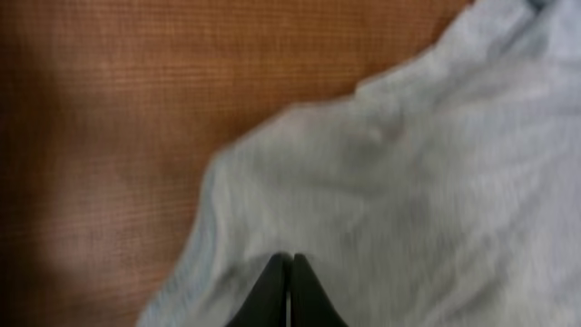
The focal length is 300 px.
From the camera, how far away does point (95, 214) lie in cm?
8.9

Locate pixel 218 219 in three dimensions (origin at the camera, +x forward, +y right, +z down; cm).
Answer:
(9.8, -2.4, 1.8)

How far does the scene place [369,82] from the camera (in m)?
0.117

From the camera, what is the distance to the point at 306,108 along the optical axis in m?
0.109

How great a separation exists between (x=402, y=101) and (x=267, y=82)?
5.5cm

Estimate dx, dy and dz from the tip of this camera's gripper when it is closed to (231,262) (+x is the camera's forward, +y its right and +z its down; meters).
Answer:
(0.001, -0.019, -0.002)

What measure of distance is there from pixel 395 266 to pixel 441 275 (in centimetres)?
2.1

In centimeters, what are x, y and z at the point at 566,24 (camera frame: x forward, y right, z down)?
(13.8, 13.0, -6.6)

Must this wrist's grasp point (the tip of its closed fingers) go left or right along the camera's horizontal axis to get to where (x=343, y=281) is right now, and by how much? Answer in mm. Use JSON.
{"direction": "right", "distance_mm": 20}

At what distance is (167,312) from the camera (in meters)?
0.092

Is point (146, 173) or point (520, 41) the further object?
point (520, 41)

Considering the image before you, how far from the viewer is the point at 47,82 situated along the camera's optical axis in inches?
3.51

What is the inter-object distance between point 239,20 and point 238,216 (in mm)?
70

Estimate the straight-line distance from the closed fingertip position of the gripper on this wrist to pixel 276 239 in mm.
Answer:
11

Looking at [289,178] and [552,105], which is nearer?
[289,178]

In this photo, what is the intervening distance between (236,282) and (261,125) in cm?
5.4

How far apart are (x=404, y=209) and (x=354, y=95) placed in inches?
1.91

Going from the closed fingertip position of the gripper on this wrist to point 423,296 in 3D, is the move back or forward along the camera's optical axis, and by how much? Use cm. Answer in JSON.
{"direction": "forward", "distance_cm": 1.9}

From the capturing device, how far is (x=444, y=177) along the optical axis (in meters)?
0.121

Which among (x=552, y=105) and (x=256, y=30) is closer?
(x=256, y=30)

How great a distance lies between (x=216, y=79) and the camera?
0.102 metres

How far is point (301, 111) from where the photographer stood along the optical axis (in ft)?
0.355

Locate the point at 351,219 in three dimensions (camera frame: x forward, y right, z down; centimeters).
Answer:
(11.0, 2.2, 2.0)

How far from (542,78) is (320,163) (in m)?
0.116

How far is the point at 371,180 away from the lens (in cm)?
11.2
